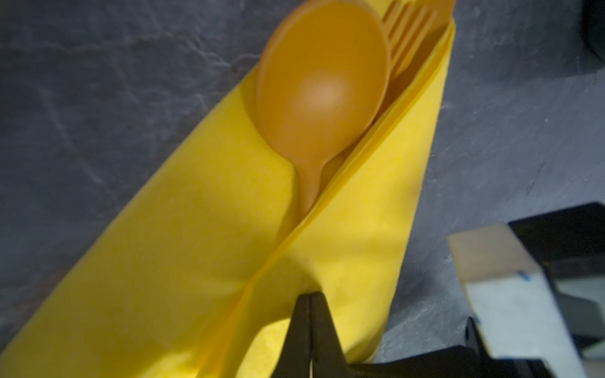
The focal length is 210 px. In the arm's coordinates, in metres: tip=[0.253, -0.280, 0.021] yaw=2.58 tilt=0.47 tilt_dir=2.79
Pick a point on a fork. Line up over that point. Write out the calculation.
Fork: pixel (406, 35)
Where the gripper would land: (294, 291)
Error right in the picture ≈ 0.039 m
Error up in the picture ≈ 0.100 m
Picture right, in the arm's axes = (cos(yaw), sin(yaw)) = (cos(2.58), sin(2.58)) = (-0.846, 0.533)
Picture up, in the arm's axes = (-sin(yaw), cos(yaw)) = (-0.533, -0.846)
Move = error right × picture right + error up × picture up = 0.039 × (-0.846, 0.533) + 0.100 × (-0.533, -0.846) = (-0.086, -0.064) m
New position = tip + move = (0.253, -0.280) + (-0.086, -0.064) = (0.167, -0.344) m
Length of the move = √((-0.086)² + (-0.064)²) = 0.107 m
Lined up to begin with (within 0.02 m)? 0.107 ≥ 0.02, so no
